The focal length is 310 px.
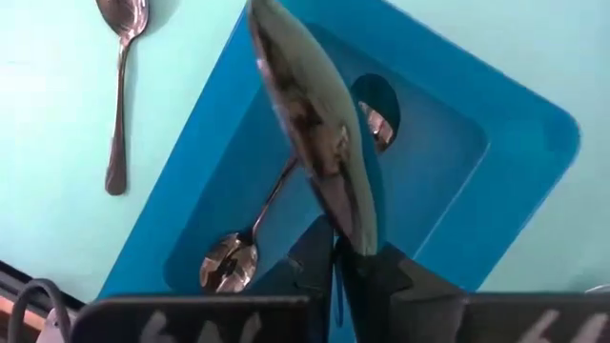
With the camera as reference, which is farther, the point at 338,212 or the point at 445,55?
the point at 445,55

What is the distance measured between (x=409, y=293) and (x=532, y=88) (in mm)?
229

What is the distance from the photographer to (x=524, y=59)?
21.4 cm

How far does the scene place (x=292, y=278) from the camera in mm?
63

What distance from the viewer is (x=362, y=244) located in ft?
0.259

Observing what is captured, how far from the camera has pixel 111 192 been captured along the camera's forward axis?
24.3 cm

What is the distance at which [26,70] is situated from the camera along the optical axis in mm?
232

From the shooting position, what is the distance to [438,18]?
212 mm

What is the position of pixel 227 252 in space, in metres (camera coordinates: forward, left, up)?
(0.240, 0.063, -0.061)

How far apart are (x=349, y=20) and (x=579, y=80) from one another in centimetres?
16.9

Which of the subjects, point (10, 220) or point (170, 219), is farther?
point (10, 220)

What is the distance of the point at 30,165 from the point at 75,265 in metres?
0.089

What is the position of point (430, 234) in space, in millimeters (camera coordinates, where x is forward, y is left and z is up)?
(236, -94, -46)

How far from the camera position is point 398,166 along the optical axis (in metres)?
0.230

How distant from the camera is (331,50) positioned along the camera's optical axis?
0.712 feet

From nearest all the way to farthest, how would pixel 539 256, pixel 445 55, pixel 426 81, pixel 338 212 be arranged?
pixel 338 212 < pixel 445 55 < pixel 426 81 < pixel 539 256

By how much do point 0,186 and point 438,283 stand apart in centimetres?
33.1

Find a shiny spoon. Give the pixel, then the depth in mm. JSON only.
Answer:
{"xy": [315, 125], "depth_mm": 69}
